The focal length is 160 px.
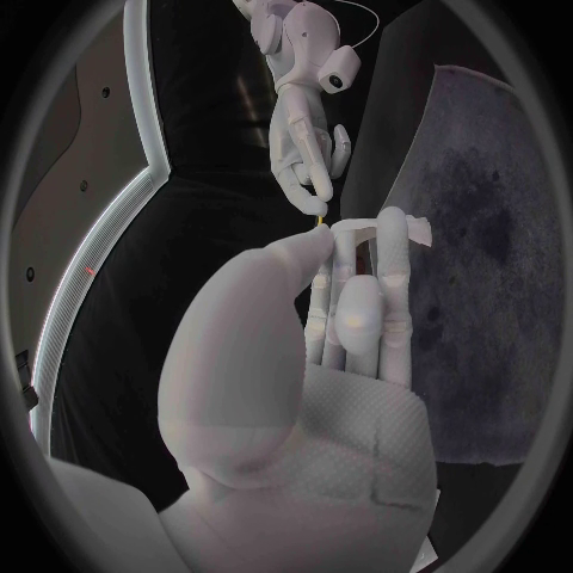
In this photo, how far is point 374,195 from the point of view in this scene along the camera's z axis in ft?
1.07

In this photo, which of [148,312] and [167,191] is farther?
[167,191]

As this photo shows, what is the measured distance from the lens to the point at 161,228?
0.90 m

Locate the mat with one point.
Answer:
(484,239)

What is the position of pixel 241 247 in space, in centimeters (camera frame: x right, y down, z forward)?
(-28.5, -19.2, 95.6)

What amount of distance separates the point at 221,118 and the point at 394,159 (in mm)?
1153

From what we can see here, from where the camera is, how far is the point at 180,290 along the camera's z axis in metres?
0.79

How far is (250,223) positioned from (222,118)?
65.0 centimetres

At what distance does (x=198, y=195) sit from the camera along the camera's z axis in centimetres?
103.4

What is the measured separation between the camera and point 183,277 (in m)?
0.82

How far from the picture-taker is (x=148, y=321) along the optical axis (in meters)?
0.70

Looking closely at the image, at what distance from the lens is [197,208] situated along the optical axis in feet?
3.27

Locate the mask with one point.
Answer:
[419, 230]

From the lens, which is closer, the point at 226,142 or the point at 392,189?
the point at 392,189

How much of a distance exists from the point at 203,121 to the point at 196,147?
7.27 inches

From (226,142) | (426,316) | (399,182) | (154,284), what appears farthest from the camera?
(226,142)

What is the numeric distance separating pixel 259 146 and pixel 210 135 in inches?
14.80

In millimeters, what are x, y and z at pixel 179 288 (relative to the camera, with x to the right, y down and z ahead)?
(-612, 5, 795)

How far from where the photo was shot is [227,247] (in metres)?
0.94
